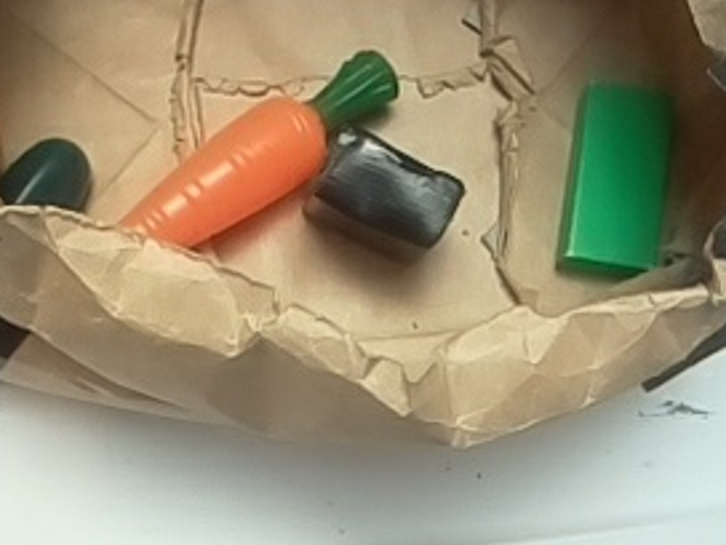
For this image, determine the depth of the carrot @ <236, 169>. Approximately 0.281 metres.
For this image, determine the depth of the black box @ <385, 188>. Approximately 0.264 metres.
For this image, determine the depth of point <252, 207>. Approximately 0.285 metres.
For this image, determine the depth of point <385, 404>. Approximately 0.181 metres.
For this image, determine the depth of point <276, 201>. Approximately 0.292 metres.
For this image, determine the depth of point <372, 375>. Approximately 0.178 metres.
